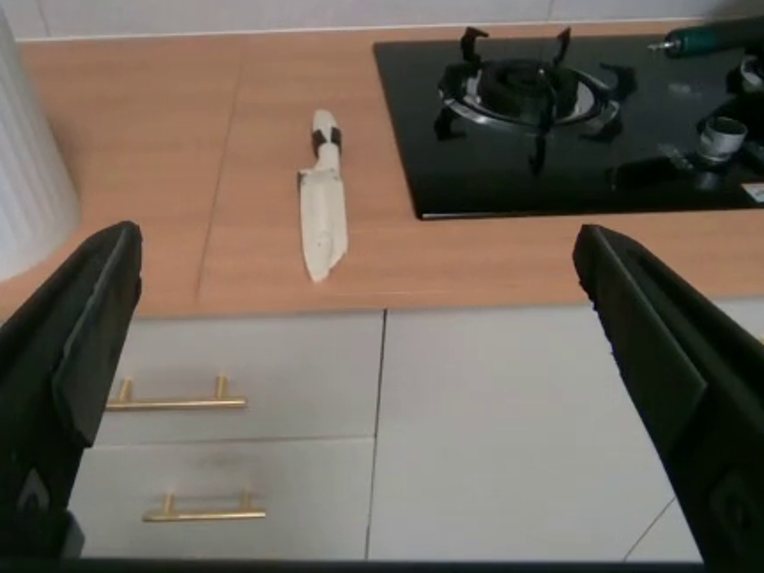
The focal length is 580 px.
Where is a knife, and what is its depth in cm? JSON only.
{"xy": [320, 216], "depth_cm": 52.6}
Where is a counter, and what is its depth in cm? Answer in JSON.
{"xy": [167, 160], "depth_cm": 63.0}
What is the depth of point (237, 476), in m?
0.715
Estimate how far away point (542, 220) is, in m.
0.535
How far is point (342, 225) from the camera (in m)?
0.520
